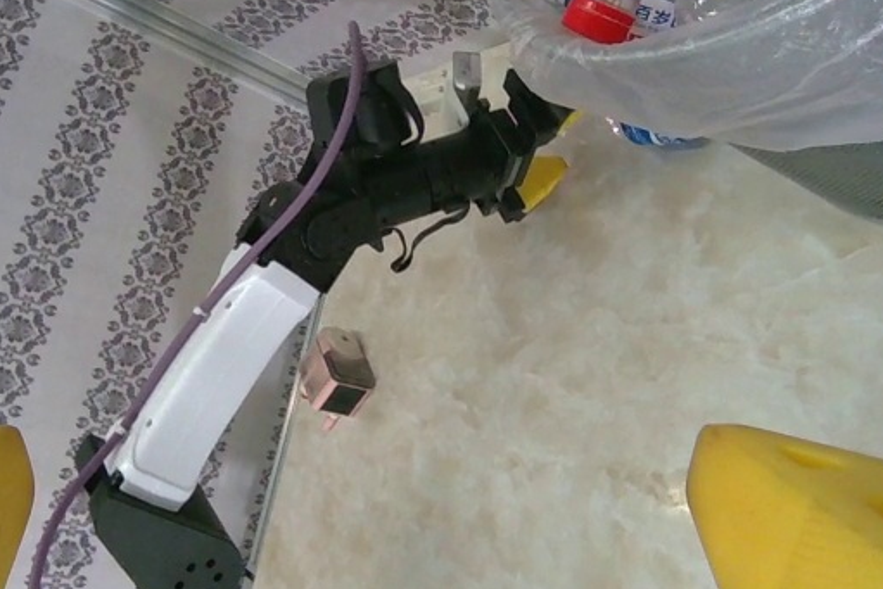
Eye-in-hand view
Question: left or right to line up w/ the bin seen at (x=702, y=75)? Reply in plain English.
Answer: Measured against the claw, the bin seen at (x=702, y=75) lies right.

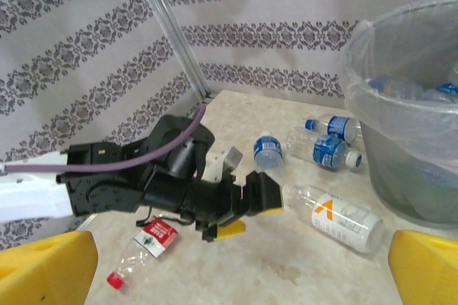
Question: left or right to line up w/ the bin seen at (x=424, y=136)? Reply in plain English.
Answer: Measured against the claw, the bin seen at (x=424, y=136) lies right.

